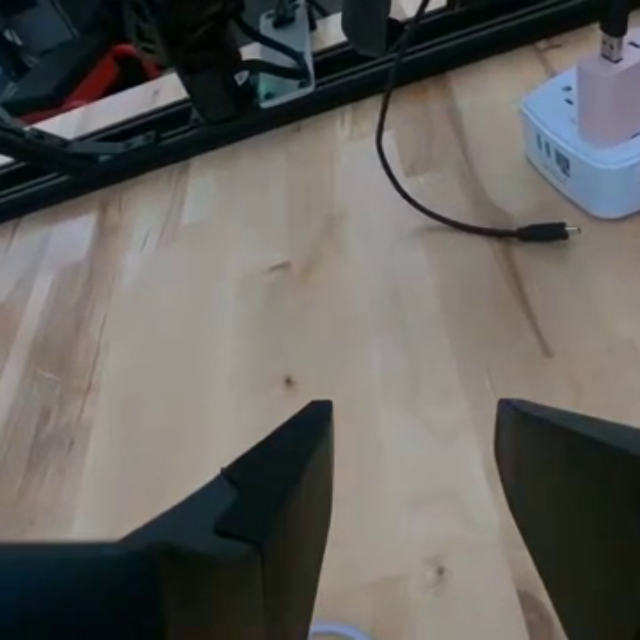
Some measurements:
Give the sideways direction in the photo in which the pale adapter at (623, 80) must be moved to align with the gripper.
left

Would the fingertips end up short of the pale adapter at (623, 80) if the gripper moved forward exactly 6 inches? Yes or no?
yes

